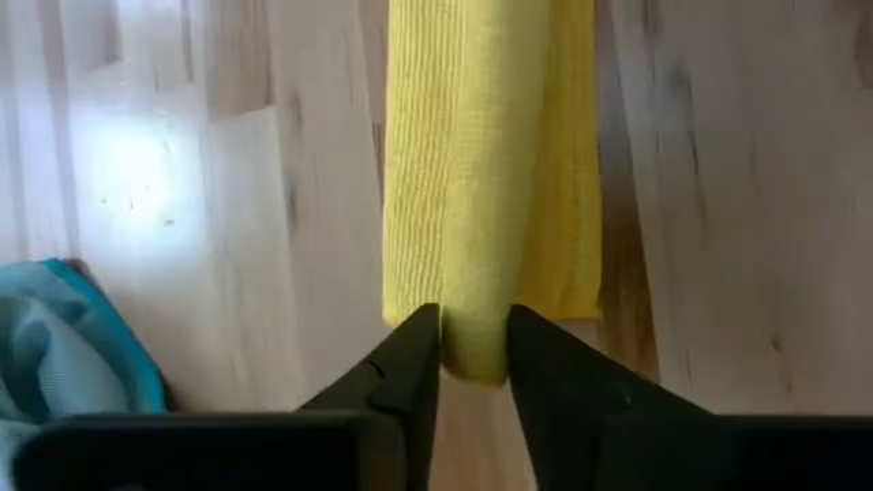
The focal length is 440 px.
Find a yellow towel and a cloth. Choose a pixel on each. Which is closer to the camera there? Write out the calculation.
Yellow towel: pixel (493, 179), depth ~ 9.9 cm
Cloth: pixel (77, 367), depth ~ 19.9 cm
Compare the depths: 9.9 < 19.9
Closer to the camera: yellow towel
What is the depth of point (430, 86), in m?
0.11
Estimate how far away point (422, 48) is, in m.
0.12
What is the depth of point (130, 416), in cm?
3.4
